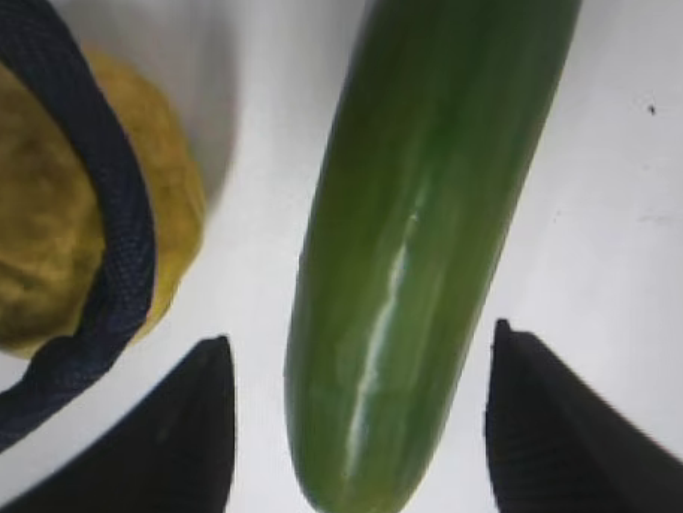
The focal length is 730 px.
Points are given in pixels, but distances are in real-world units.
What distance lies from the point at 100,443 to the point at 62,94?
0.243 ft

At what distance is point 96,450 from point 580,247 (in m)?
0.151

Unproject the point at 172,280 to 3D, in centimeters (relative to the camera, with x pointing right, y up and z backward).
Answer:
(-3.7, -0.5, -16.1)

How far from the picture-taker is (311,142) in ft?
0.653

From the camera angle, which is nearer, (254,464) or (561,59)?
(561,59)

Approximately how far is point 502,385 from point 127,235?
77mm

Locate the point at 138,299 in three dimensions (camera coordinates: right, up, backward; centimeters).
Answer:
(-4.0, -0.8, -14.5)

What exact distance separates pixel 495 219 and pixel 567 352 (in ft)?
0.227

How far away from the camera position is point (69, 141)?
140 mm

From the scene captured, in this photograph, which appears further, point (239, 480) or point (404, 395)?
point (239, 480)

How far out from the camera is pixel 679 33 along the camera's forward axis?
0.585 ft

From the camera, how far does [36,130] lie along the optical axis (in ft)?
0.485

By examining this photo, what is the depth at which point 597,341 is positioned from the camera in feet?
0.689

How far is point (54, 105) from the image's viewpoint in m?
0.136

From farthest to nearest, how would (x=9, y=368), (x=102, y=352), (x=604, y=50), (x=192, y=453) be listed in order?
(x=9, y=368) → (x=604, y=50) → (x=102, y=352) → (x=192, y=453)

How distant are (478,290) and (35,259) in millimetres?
96

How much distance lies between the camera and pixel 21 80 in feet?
0.440

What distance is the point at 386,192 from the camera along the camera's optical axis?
161 millimetres

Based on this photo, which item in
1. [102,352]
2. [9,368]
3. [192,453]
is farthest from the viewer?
[9,368]

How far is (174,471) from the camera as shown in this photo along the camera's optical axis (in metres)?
0.087

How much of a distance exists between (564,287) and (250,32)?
0.363ft

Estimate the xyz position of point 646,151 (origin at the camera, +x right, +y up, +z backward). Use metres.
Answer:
(0.080, 0.027, -0.189)

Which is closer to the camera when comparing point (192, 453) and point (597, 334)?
point (192, 453)
